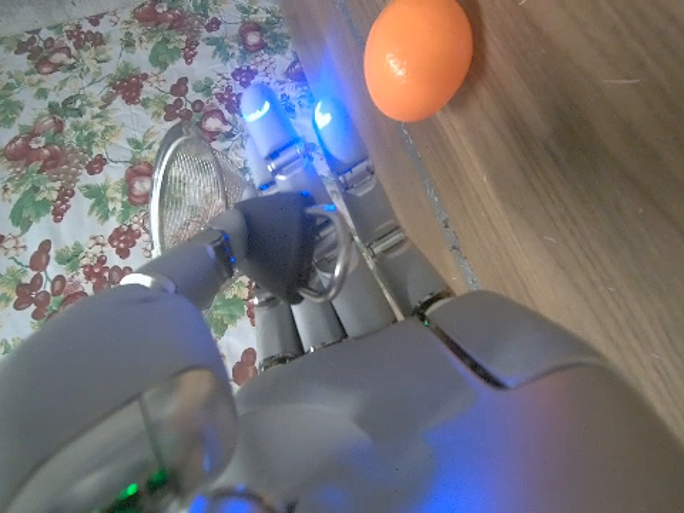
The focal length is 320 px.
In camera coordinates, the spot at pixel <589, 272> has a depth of 19.6 cm.
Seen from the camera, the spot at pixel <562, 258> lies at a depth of 21.1 cm.
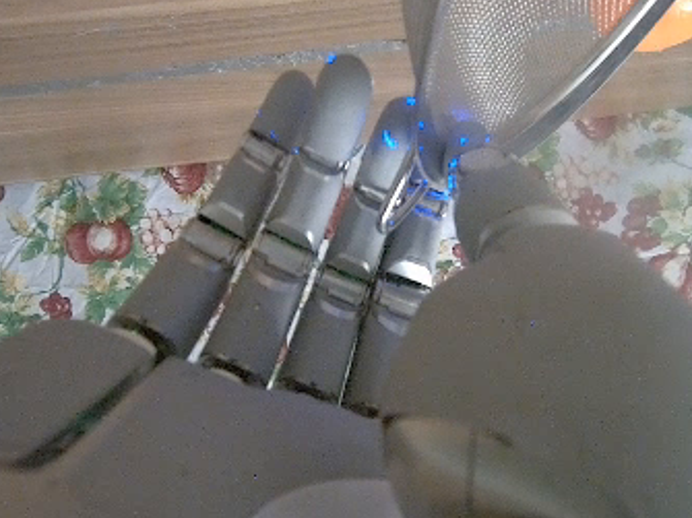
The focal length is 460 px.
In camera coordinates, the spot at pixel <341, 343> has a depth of 11.6 cm.
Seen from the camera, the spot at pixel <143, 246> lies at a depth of 66.8 cm.
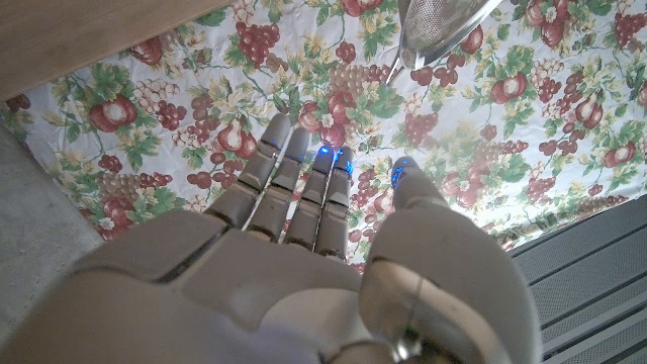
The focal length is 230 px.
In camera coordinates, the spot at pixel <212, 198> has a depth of 57.3 cm.
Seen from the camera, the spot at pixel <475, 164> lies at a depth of 62.2 cm.
